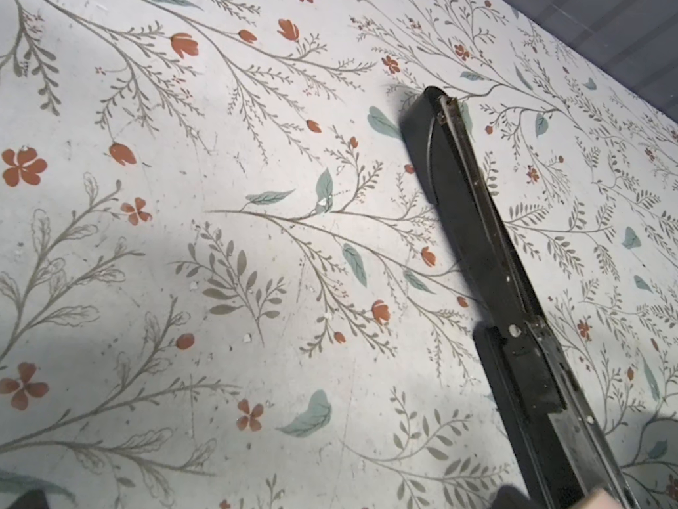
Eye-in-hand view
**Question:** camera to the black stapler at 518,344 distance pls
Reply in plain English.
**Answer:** Looks like 26cm.

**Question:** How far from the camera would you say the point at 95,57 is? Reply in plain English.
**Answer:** 19cm from the camera.

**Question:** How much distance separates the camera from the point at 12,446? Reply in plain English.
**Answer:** Depth: 13cm.

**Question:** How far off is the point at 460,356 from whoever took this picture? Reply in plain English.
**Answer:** About 26cm.

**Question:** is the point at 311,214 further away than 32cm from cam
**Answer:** no

